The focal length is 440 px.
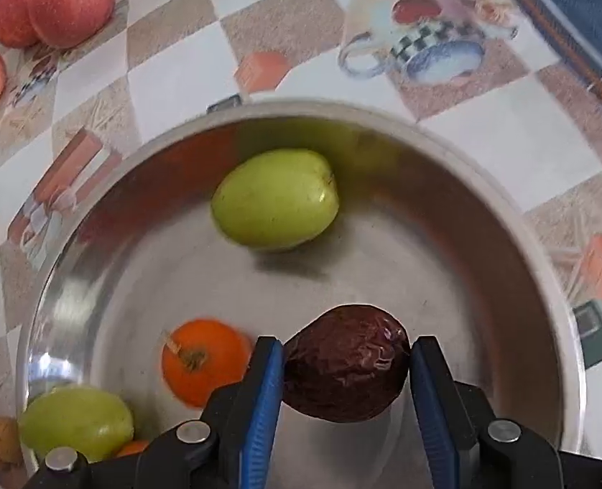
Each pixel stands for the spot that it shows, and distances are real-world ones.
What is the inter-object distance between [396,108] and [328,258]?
7.8 cm

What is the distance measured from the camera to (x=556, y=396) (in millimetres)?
115

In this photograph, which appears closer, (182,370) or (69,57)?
(182,370)

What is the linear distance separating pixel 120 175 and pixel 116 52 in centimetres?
13.3

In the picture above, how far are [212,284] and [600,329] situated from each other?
166 millimetres

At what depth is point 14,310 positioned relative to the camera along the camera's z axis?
22.9cm

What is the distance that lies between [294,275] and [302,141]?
56 mm

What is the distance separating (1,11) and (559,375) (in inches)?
18.12

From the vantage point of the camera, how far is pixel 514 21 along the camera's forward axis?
0.19 m

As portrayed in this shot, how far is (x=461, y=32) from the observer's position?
197mm

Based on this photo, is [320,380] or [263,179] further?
[263,179]

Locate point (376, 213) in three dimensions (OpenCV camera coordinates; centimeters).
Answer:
(3.1, -1.3, 17.9)

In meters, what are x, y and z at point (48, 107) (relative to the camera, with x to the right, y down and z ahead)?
(-0.185, -0.097, 0.271)

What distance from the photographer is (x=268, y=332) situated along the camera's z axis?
0.18 m

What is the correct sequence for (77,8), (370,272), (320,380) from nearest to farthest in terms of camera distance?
1. (320,380)
2. (370,272)
3. (77,8)

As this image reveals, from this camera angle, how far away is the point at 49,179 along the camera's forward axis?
0.24 m

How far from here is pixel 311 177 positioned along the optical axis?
0.16 meters

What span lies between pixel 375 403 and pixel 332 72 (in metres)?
0.16

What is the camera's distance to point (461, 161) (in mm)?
147

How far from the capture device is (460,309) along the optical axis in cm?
15.8

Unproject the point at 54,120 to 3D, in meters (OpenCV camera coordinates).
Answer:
(-0.171, -0.083, 0.261)

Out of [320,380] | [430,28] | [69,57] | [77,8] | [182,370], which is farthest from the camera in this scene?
[69,57]
